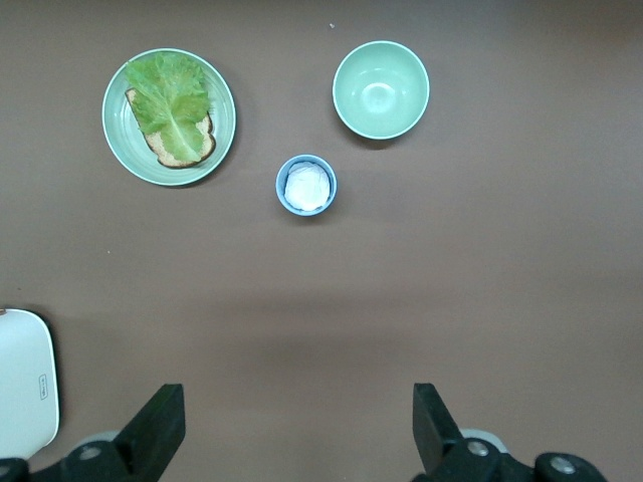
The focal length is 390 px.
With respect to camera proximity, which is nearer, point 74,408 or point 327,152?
point 327,152

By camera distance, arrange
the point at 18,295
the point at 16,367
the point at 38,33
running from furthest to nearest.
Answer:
the point at 18,295 > the point at 38,33 > the point at 16,367

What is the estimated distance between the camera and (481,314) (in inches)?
24.60

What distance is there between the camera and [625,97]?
59.0cm

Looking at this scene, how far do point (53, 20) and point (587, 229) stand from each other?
2.909 ft

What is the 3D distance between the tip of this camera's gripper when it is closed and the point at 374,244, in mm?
465

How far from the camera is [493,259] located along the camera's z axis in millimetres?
616

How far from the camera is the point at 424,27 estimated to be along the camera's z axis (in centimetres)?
58.4

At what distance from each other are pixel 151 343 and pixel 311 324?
26.6cm

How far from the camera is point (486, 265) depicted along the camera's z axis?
617mm

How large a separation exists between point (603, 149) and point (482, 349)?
366 mm

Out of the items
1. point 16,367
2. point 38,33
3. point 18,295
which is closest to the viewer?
point 16,367

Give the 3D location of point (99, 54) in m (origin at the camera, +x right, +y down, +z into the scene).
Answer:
(-0.346, -0.294, 0.593)

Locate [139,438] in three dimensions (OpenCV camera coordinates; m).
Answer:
(-0.055, 0.058, 0.115)

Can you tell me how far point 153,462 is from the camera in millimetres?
123

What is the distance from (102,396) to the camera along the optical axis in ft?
2.119

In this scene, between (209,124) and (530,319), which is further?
(530,319)

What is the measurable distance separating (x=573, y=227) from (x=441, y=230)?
0.209m

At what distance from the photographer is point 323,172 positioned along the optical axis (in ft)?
1.839

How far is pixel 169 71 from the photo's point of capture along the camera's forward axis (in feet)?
1.846

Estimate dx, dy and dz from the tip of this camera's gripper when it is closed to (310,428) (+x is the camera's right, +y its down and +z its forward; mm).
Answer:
(-13, 243, 482)

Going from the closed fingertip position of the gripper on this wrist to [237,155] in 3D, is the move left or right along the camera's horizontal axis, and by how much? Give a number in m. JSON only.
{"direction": "left", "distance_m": 0.125}

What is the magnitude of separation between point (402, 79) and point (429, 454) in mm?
547

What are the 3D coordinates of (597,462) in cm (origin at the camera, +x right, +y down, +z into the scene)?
(45.5, 36.3, 64.6)

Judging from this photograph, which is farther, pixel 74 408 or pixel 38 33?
pixel 74 408

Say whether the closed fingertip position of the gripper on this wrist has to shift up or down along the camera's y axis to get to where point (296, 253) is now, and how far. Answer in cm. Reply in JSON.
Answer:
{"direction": "up", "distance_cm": 4.9}

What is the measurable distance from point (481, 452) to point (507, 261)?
0.573 meters
